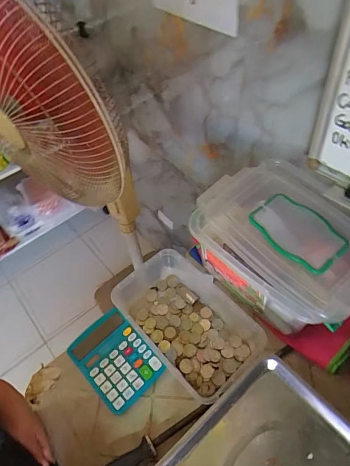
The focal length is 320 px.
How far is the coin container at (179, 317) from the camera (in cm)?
59.7
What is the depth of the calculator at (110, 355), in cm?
56.8
